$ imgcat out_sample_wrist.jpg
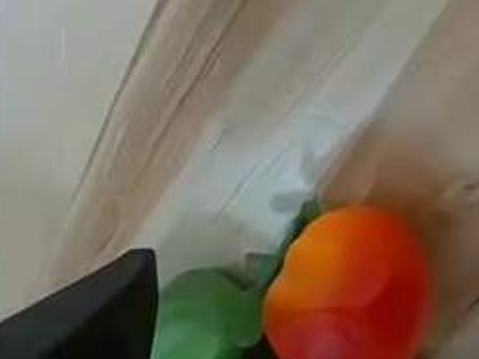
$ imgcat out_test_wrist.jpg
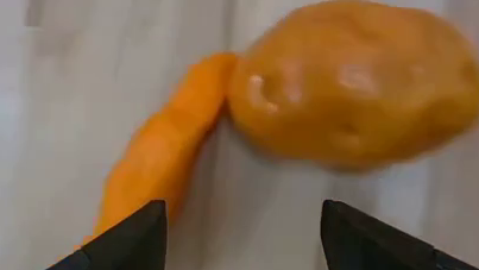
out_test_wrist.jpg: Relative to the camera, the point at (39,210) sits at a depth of 19.7 centimetres.
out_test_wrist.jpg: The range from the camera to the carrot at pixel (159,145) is 16.2 centimetres.
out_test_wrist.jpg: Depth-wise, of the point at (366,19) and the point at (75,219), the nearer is the point at (366,19).
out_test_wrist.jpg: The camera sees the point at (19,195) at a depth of 20.0 centimetres.
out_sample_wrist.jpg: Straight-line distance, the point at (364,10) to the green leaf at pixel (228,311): 6.5 centimetres.
